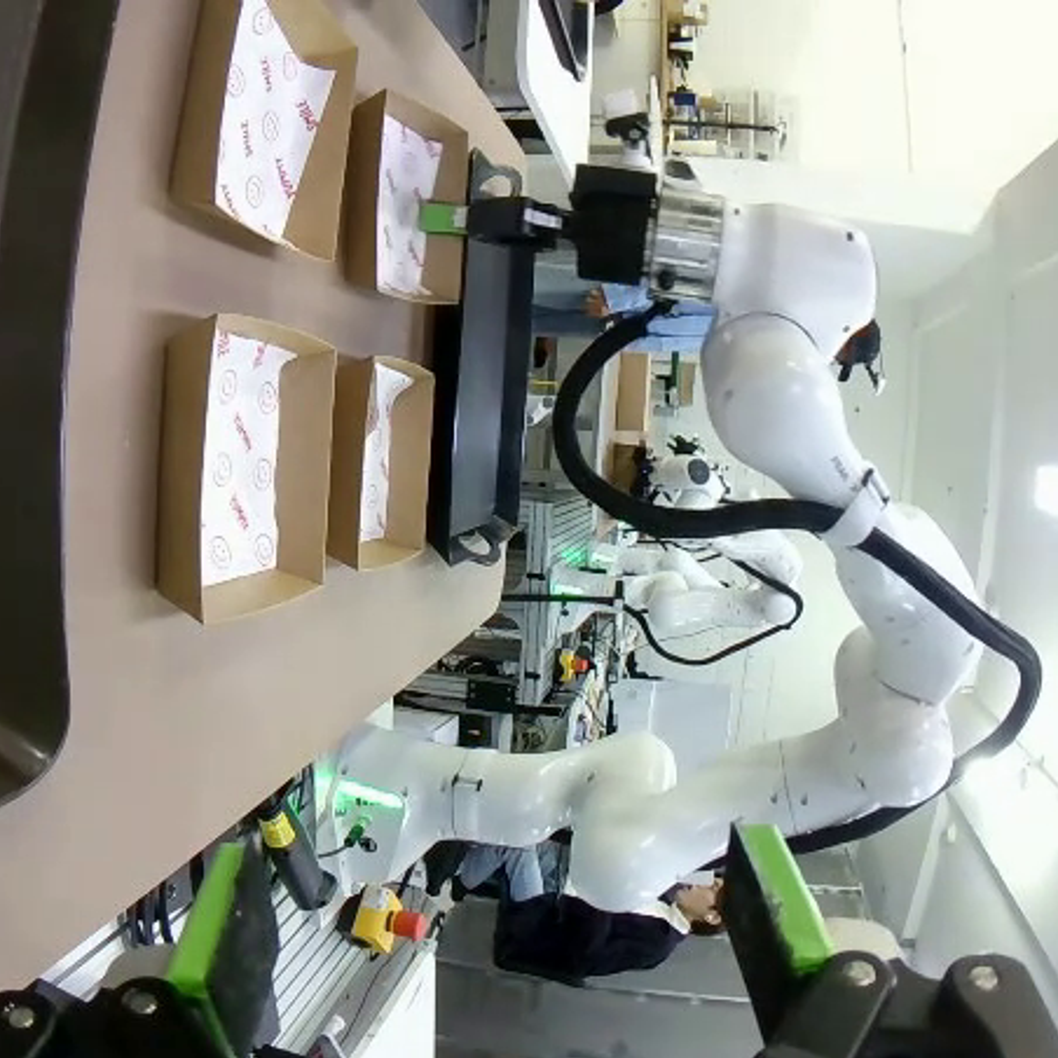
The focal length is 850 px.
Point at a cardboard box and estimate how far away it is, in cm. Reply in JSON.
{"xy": [303, 455], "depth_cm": 48.7}
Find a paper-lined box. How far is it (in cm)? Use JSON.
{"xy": [251, 385], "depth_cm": 44.1}
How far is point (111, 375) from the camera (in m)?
0.33
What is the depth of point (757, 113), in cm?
410.3
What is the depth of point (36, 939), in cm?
29.1
